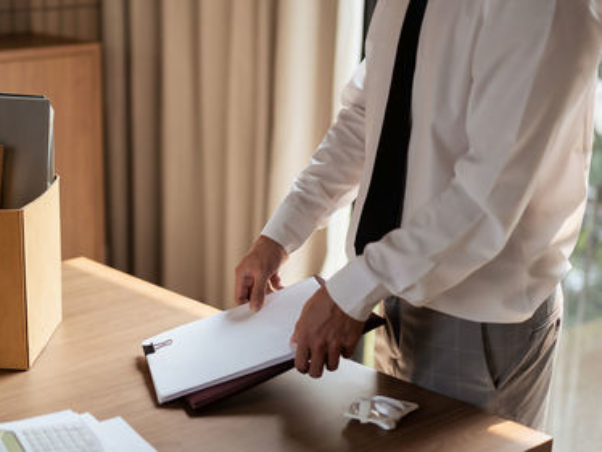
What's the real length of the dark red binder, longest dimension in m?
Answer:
The estimated length of the dark red binder is 0.34 m.
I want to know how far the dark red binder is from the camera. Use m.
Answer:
The dark red binder sits 2.36 m from the camera.
